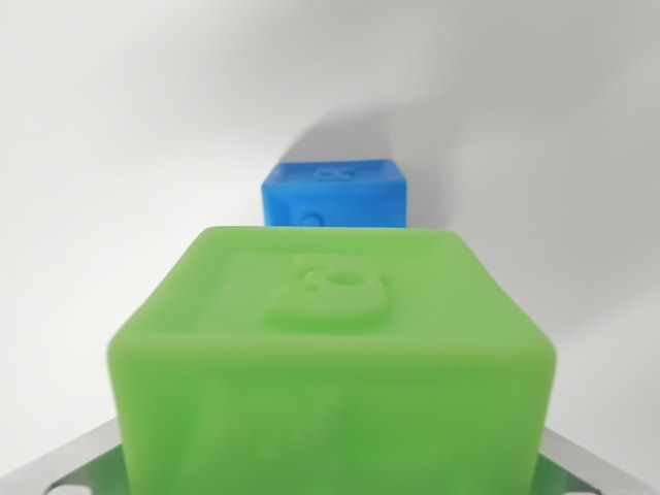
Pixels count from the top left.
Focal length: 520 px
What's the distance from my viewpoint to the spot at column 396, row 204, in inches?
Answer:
7.6
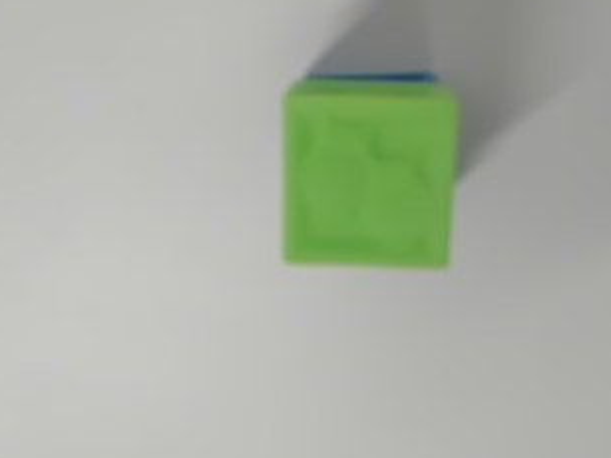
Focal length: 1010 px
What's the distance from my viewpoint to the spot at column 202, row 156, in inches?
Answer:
16.9
